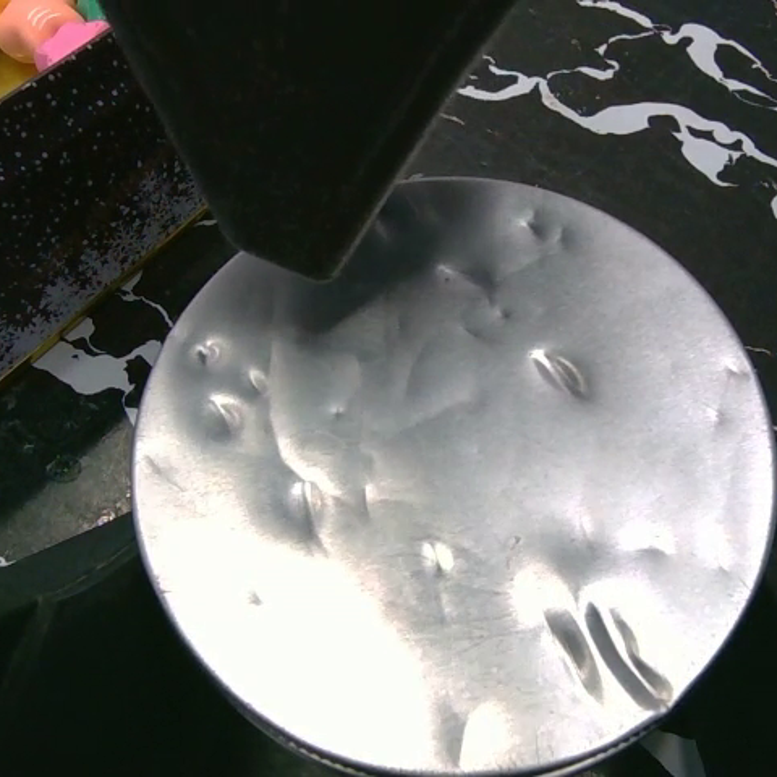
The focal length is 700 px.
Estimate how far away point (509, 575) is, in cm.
7.8
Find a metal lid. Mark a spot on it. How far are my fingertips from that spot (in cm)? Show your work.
Where the fingertips would meet: at (453, 478), depth ≈ 14.9 cm
Metal lid: at (455, 436), depth ≈ 8.6 cm
Forward = object depth - fingertip depth = 8.6 - 14.9 = -6.3 cm
Right of the fingertips ≈ 0.1 cm
Down from the fingertips ≈ -1.3 cm
Total distance = sqrt(forward^2 + right^2 + down^2) = sqrt((-6.3)^2 + 0.1^2 + (-1.3)^2) = 6.4 cm
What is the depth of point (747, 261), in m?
0.187
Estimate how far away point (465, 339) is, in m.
0.093
